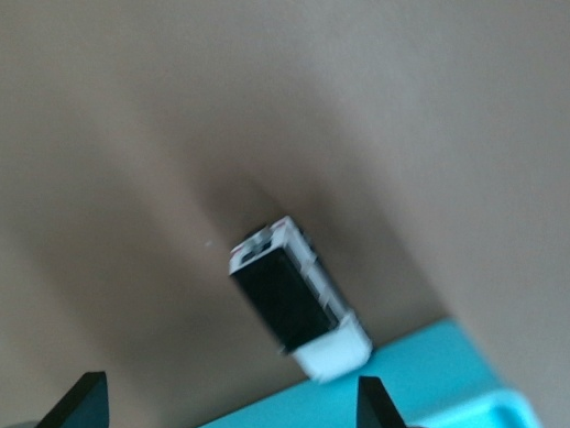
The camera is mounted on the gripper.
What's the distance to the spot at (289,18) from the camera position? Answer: 0.277 meters
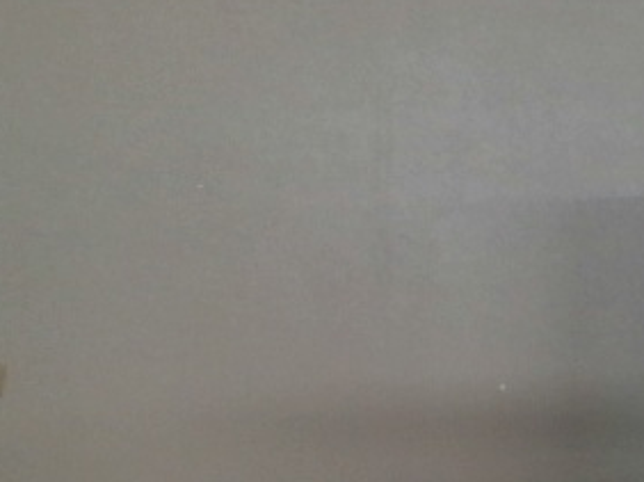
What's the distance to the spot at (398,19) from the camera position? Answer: 0.590 meters
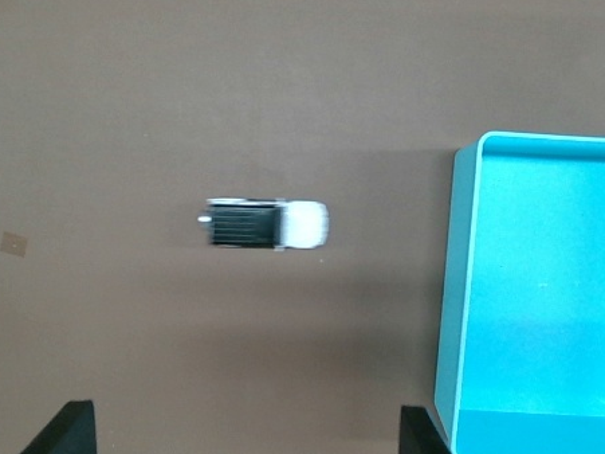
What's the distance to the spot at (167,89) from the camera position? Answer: 0.570 meters
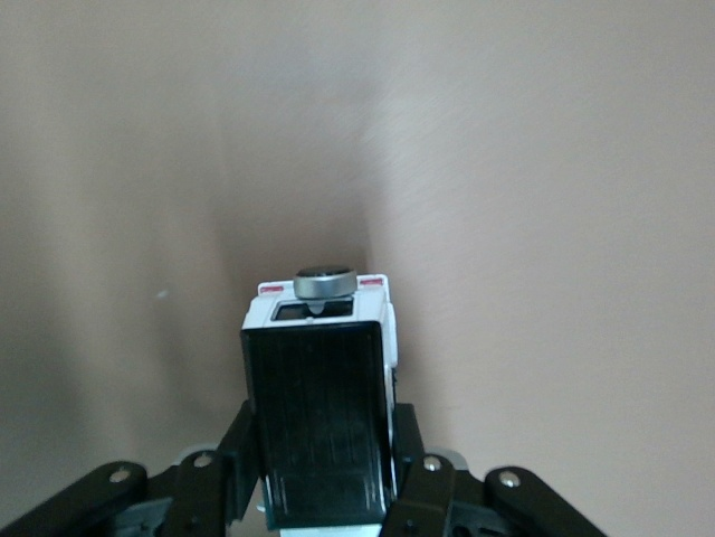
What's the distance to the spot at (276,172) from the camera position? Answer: 0.190 meters
